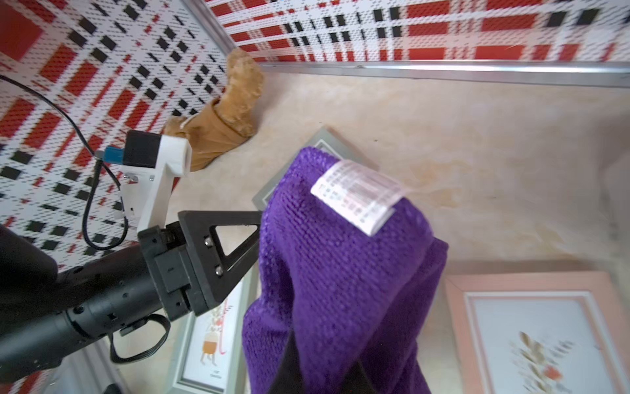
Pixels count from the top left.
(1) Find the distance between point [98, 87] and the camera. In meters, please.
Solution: 0.468 meters
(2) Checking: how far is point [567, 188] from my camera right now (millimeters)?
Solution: 271 millimeters
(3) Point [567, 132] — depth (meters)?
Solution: 0.295 meters
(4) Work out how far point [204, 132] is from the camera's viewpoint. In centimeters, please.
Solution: 47.0 centimeters
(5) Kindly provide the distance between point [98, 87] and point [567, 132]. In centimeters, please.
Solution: 83.0 centimeters
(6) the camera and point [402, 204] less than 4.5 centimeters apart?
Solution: no
